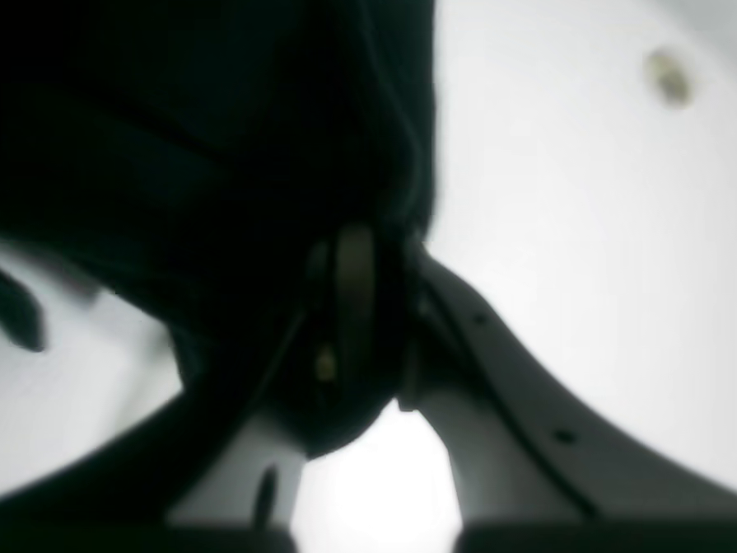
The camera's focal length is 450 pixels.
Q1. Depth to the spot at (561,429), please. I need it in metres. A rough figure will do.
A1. 0.06 m

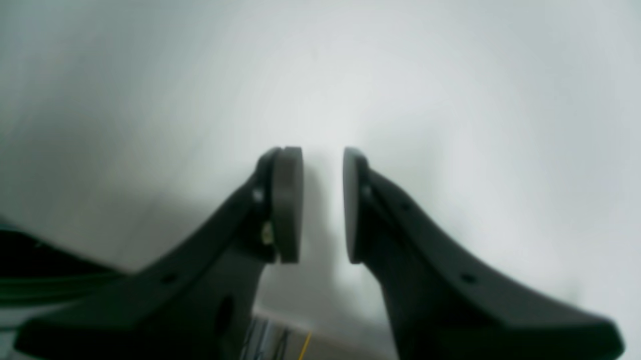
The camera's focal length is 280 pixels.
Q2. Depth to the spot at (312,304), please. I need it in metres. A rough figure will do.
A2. 0.15 m

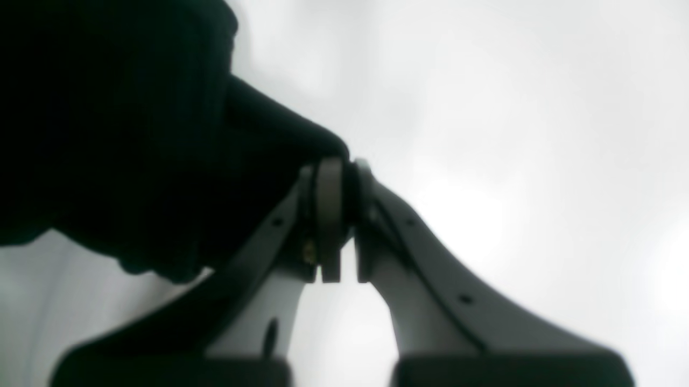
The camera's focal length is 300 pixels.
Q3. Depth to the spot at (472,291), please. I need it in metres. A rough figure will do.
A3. 0.06 m

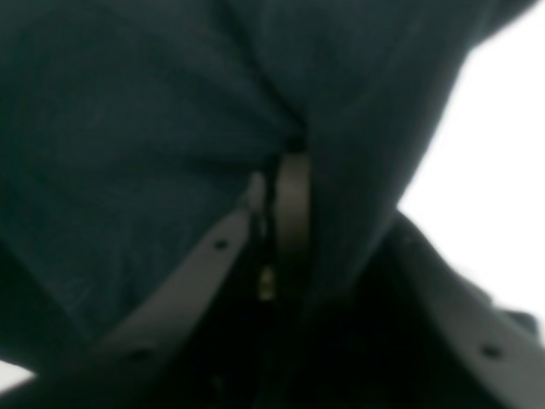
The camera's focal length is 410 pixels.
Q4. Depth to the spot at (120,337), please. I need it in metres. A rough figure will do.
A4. 0.06 m

